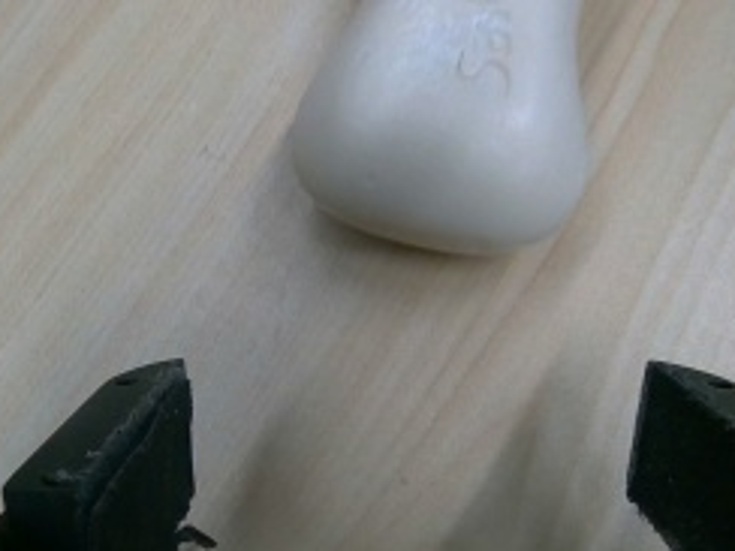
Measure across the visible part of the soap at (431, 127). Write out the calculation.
True size ≈ 5.1 cm
Edges: (290, 127), (585, 127)
Size in the image = 585 − 290 = 295 px
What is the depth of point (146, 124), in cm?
13.9
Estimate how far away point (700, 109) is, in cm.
13.6
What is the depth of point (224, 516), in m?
0.122
